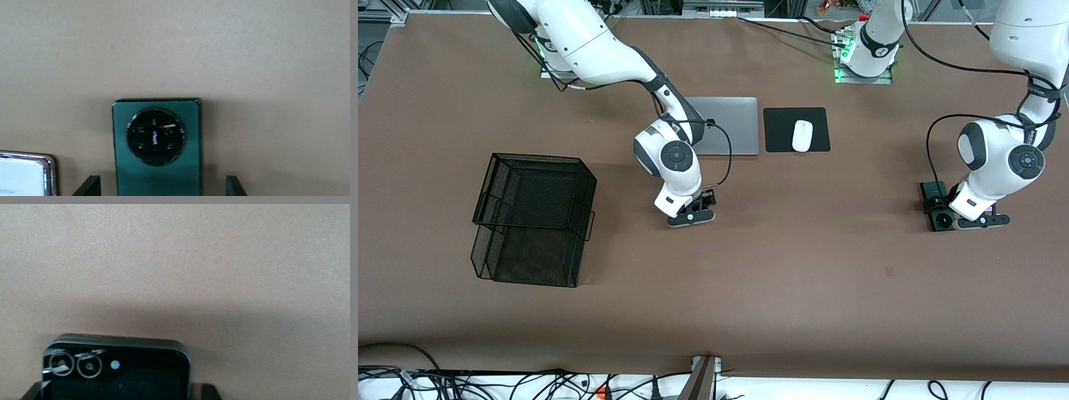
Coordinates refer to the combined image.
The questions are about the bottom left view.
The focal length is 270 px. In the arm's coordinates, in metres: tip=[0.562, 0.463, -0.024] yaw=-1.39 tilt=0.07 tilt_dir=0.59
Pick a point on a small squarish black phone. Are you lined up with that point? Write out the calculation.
Small squarish black phone: at (118, 398)
Going straight down, the gripper lands at: (126, 391)
Error right in the picture ≈ -0.001 m
Error up in the picture ≈ 0.013 m (measured parallel to the ground, though from here the point appears below the landing spot)
Picture right, in the arm's axes = (cos(yaw), sin(yaw)) = (cos(-1.39), sin(-1.39)) = (0.180, -0.984)
Picture up, in the arm's axes = (-sin(yaw), cos(yaw)) = (0.984, 0.180)
Move = error right × picture right + error up × picture up = -0.001 × (0.180, -0.984) + 0.013 × (0.984, 0.180) = (0.013, 0.003) m
Goal = tip + move = (0.562, 0.463) + (0.013, 0.003) = (0.575, 0.466) m
Distance to move = √(0.013² + 0.003²) = 0.013 m
Lined up (within 0.02 m)? 0.013 < 0.02, so yes
